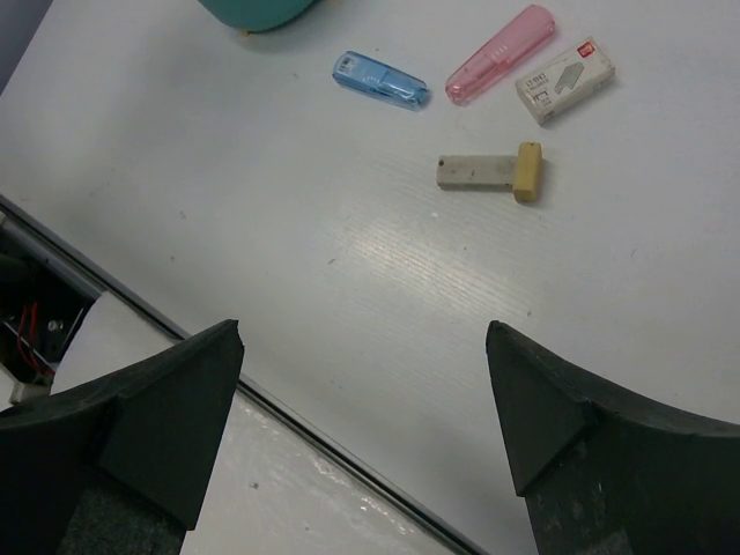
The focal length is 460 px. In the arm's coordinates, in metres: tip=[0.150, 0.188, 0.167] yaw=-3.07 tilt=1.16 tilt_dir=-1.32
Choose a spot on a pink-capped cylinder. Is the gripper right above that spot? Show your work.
Pink-capped cylinder: at (530, 29)
Where the gripper would land: (468, 360)
Offset right in the image ≈ 0.057 m
Offset up in the image ≈ 0.223 m
Image right, in the arm's axes = (cos(yaw), sin(yaw)) = (cos(-3.07), sin(-3.07)) = (-0.997, -0.072)
Image up, in the arm's axes = (-sin(yaw), cos(yaw)) = (0.072, -0.997)
Move = offset right × image right + offset up × image up = 0.057 × (-0.997, -0.072) + 0.223 × (0.072, -0.997) = (-0.041, -0.226) m
Target = tip + move = (0.150, 0.188) + (-0.041, -0.226) = (0.109, -0.038) m
Distance to move = √((-0.041)² + (-0.226)²) = 0.230 m
Lined up (within 0.02 m)? 0.230 ≥ 0.02, so no
